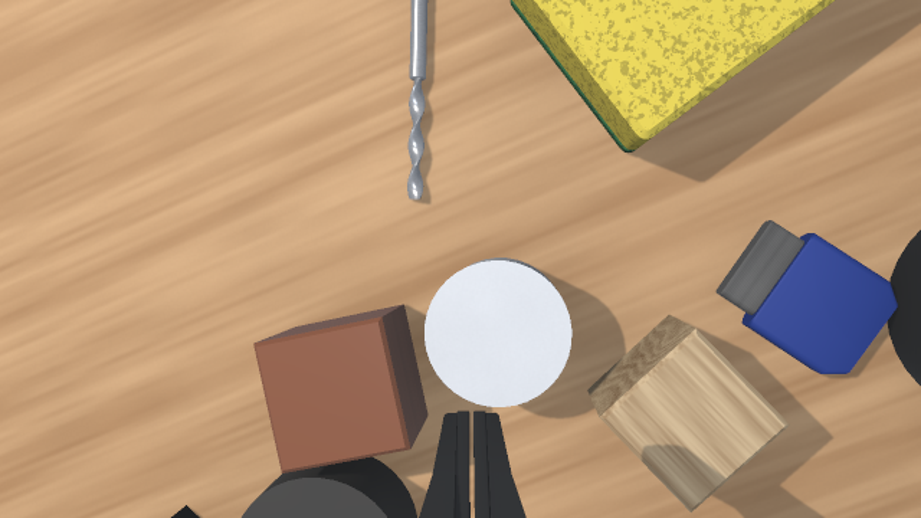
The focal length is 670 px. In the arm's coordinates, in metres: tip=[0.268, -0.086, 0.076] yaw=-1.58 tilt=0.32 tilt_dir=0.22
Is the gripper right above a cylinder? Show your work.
Cylinder: at (498, 333)
Going straight down, the gripper lands at: (489, 357)
Offset right in the picture ≈ 0.003 m
Offset up in the picture ≈ 0.007 m
Picture right, in the arm's axes = (cos(yaw), sin(yaw)) = (cos(-1.58), sin(-1.58)) = (-0.009, -1.000)
Picture up, in the arm's axes = (-sin(yaw), cos(yaw)) = (1.000, -0.009)
Move = offset right × picture right + offset up × picture up = 0.003 × (-0.009, -1.000) + 0.007 × (1.000, -0.009) = (0.007, -0.003) m
Goal = tip + move = (0.268, -0.086) + (0.007, -0.003) = (0.275, -0.089) m
Distance to move = √(0.007² + (-0.003)²) = 0.008 m
Lined up (within 0.02 m)? 0.008 < 0.02, so yes
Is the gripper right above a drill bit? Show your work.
Drill bit: at (418, 94)
Going straight down, the gripper lands at: (489, 357)
Offset right in the picture ≈ -0.023 m
Offset up in the picture ≈ 0.080 m
Picture right, in the arm's axes = (cos(yaw), sin(yaw)) = (cos(-1.58), sin(-1.58)) = (-0.009, -1.000)
Picture up, in the arm's axes = (-sin(yaw), cos(yaw)) = (1.000, -0.009)
Move = offset right × picture right + offset up × picture up = -0.023 × (-0.009, -1.000) + 0.080 × (1.000, -0.009) = (0.080, 0.022) m
Goal = tip + move = (0.268, -0.086) + (0.080, 0.022) = (0.348, -0.064) m
Distance to move = √(0.080² + 0.022²) = 0.083 m
Lined up (within 0.02 m)? 0.083 ≥ 0.02, so no
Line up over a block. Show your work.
Block: at (343, 389)
Going straight down, the gripper lands at: (489, 357)
Offset right in the picture ≈ -0.040 m
Offset up in the picture ≈ -0.007 m
Picture right, in the arm's axes = (cos(yaw), sin(yaw)) = (cos(-1.58), sin(-1.58)) = (-0.009, -1.000)
Picture up, in the arm's axes = (-sin(yaw), cos(yaw)) = (1.000, -0.009)
Move = offset right × picture right + offset up × picture up = -0.040 × (-0.009, -1.000) + (-0.007) × (1.000, -0.009) = (-0.007, 0.040) m
Goal = tip + move = (0.268, -0.086) + (-0.007, 0.040) = (0.261, -0.046) m
Distance to move = √((-0.007)² + 0.040²) = 0.041 m
Lined up to begin with (within 0.02 m)? 0.041 ≥ 0.02, so no
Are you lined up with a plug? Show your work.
Plug: at (809, 298)
Going straight down, the gripper lands at: (489, 357)
Offset right in the picture ≈ 0.095 m
Offset up in the picture ≈ 0.015 m
Picture right, in the arm's axes = (cos(yaw), sin(yaw)) = (cos(-1.58), sin(-1.58)) = (-0.009, -1.000)
Picture up, in the arm's axes = (-sin(yaw), cos(yaw)) = (1.000, -0.009)
Move = offset right × picture right + offset up × picture up = 0.095 × (-0.009, -1.000) + 0.015 × (1.000, -0.009) = (0.014, -0.095) m
Goal = tip + move = (0.268, -0.086) + (0.014, -0.095) = (0.282, -0.181) m
Distance to move = √(0.014² + (-0.095)²) = 0.096 m
Lined up (within 0.02 m)? 0.096 ≥ 0.02, so no
